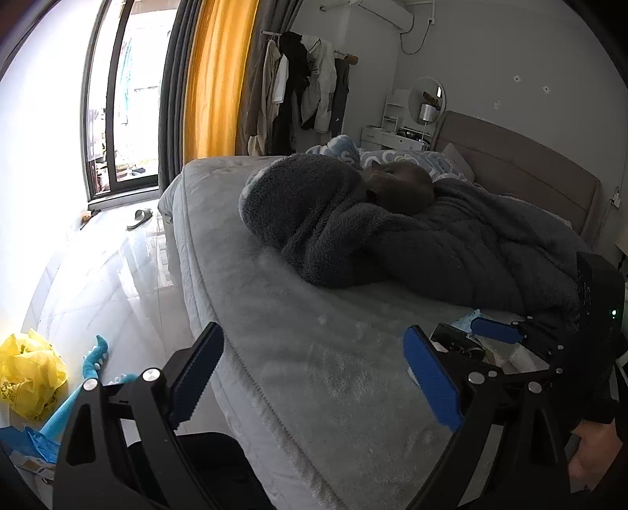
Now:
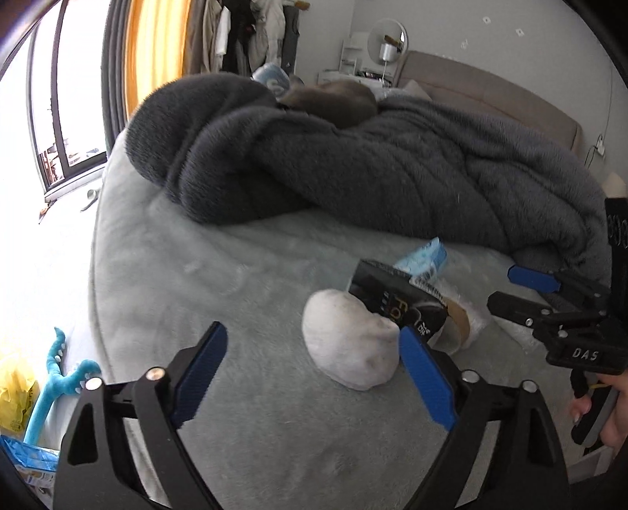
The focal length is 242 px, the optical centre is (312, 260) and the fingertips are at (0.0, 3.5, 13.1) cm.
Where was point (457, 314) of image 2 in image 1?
[489, 355]
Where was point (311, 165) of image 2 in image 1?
[405, 256]
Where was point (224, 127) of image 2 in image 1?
[352, 220]
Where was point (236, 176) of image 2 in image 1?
[353, 256]
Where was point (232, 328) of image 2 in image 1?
[362, 362]
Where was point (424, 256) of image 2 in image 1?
[470, 320]
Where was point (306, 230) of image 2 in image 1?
[391, 297]
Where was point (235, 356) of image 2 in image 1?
[368, 379]
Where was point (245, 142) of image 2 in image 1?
[366, 234]
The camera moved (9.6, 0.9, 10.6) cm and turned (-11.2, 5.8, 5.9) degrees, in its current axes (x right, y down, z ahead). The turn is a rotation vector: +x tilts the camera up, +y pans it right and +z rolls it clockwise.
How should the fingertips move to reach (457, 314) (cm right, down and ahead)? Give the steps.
In image 1: (489, 355)
Lens distortion: too large to triangulate
Depth by eye ~ 14.6 cm
Right of the camera ~ 10.3 cm
Down from the camera ~ 3.8 cm
Offset = (right, down, depth) - fingertips = (10.3, 3.8, 14.6) - (0.0, 3.5, 13.1) = (10.3, 0.3, 1.5) cm
Would the fingertips close on that exact spot? no
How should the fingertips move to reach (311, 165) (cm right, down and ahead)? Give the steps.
In image 1: (405, 256)
Lens distortion: too large to triangulate
Depth by eye ~ 22.1 cm
Right of the camera ~ -0.1 cm
Down from the camera ~ -9.2 cm
Offset = (right, down, depth) - fingertips = (-0.1, -9.2, 22.1) - (0.0, 3.5, 13.1) = (-0.1, -12.7, 9.0) cm
Would the fingertips close on that exact spot? no
